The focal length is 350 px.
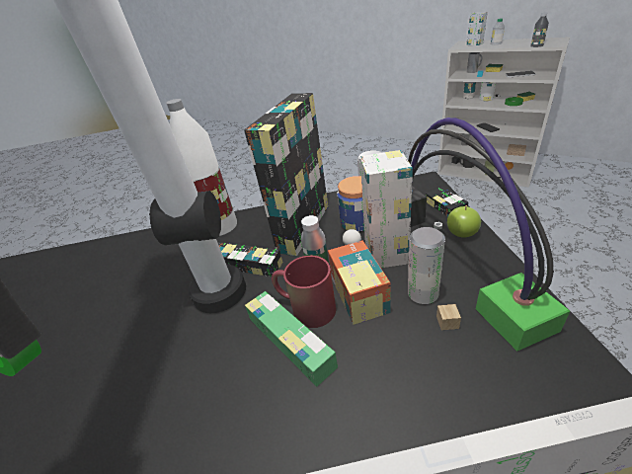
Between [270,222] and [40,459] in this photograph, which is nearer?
[40,459]

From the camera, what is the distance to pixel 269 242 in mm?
811

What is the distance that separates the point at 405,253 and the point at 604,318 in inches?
58.34

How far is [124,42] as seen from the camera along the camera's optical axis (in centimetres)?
40.8

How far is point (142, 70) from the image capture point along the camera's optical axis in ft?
1.432

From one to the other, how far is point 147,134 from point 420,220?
1.846 feet

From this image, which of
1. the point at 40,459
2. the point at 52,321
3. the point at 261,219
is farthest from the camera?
the point at 261,219

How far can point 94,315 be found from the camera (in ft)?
2.295

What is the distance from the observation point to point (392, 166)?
578 mm

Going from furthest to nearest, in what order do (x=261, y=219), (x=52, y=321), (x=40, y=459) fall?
(x=261, y=219), (x=52, y=321), (x=40, y=459)

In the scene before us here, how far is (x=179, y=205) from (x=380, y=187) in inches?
12.65

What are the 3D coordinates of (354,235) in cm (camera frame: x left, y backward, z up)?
(-7.9, -73.1, 0.3)

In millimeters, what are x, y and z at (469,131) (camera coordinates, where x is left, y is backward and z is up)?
(-217, -498, 149)

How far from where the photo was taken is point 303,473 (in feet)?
1.420

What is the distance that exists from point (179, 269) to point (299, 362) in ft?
1.296

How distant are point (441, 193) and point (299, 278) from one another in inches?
16.74

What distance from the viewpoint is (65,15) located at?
0.378m

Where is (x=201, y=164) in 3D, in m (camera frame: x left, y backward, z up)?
(0.243, -0.750, 0.155)

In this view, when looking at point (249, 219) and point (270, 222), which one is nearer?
point (270, 222)

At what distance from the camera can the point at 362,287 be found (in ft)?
1.835

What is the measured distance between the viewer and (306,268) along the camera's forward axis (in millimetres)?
617

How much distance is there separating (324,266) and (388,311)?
0.135 metres
